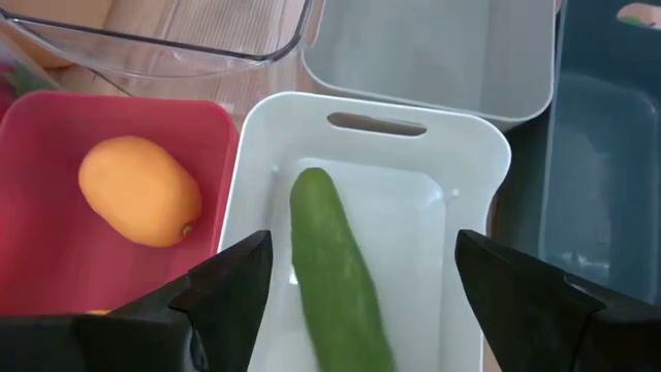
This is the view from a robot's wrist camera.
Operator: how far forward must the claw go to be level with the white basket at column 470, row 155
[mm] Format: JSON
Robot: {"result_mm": 91}
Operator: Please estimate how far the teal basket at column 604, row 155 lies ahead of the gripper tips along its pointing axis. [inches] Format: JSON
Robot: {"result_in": 5.9}
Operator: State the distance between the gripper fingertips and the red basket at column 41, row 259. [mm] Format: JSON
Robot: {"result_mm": 213}
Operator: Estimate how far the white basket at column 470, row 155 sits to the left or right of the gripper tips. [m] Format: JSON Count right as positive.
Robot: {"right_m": 0.068}
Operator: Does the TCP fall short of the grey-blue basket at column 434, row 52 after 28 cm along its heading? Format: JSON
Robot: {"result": false}
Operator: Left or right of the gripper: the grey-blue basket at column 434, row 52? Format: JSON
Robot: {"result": "right"}
